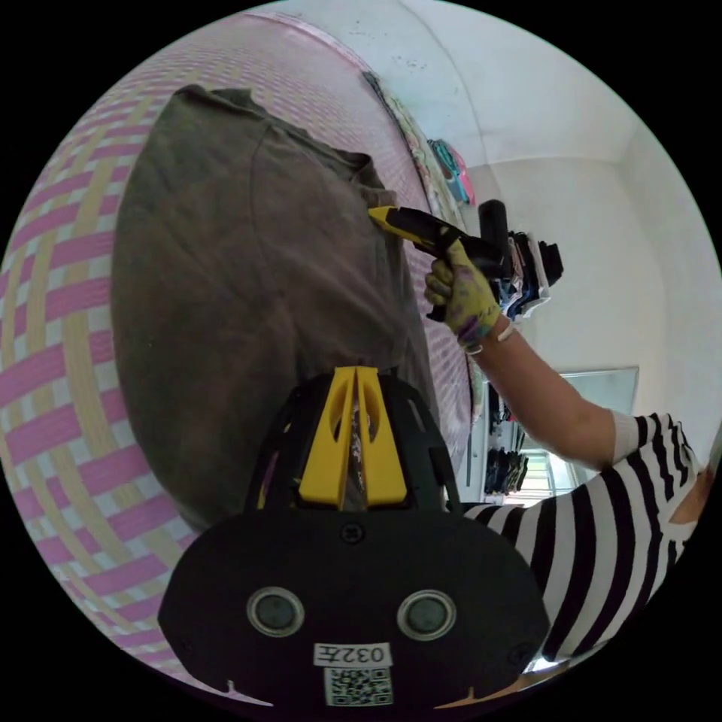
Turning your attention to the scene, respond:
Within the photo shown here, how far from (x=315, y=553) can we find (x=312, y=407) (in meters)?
0.060

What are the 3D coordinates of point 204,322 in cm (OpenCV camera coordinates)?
(-7.5, -2.1, 8.1)

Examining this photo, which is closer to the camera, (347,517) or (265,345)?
(347,517)

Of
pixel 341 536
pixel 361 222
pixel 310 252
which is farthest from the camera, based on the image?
pixel 361 222

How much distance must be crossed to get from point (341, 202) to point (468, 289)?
0.158 meters

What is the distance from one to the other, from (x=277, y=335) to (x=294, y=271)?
0.045 m

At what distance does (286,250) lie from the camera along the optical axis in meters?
0.120

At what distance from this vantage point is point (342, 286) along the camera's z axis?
0.519 ft

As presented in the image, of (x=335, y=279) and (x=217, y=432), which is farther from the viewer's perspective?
(x=335, y=279)

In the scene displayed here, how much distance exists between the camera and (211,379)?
83 mm

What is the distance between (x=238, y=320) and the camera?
9.7 cm

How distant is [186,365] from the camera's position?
0.244 feet

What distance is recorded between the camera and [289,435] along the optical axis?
78 mm

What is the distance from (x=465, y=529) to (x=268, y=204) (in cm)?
19.0

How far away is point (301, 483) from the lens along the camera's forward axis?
63 mm

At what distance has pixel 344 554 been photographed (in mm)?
40

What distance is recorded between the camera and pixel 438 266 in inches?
8.55

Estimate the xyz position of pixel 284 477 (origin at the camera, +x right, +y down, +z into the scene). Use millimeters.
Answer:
(-27, 38, 64)

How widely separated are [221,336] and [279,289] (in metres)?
0.047

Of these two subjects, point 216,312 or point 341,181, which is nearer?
point 216,312

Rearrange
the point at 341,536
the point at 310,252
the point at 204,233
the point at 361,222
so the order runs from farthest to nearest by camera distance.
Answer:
the point at 361,222
the point at 310,252
the point at 204,233
the point at 341,536

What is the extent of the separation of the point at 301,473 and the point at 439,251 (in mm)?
245

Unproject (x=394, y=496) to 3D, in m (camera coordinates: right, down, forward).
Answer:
(0.010, 0.042, 0.060)
